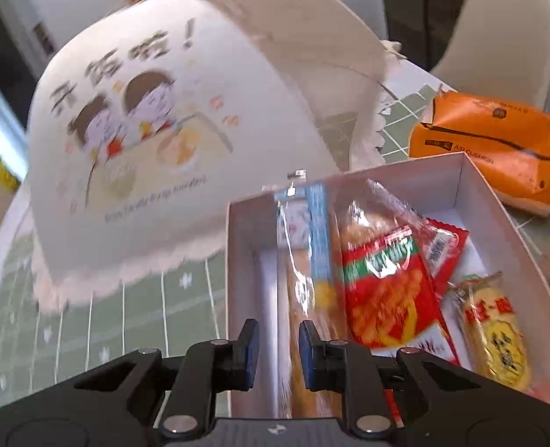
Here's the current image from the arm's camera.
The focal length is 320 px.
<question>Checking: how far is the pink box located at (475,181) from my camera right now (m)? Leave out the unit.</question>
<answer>0.217</answer>
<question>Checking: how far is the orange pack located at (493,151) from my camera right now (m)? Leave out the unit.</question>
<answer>0.242</answer>
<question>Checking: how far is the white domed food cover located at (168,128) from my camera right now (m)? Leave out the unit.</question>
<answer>0.298</answer>
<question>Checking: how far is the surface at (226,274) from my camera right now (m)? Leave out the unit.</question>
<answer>0.206</answer>
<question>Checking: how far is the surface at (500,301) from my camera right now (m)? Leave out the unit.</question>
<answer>0.176</answer>
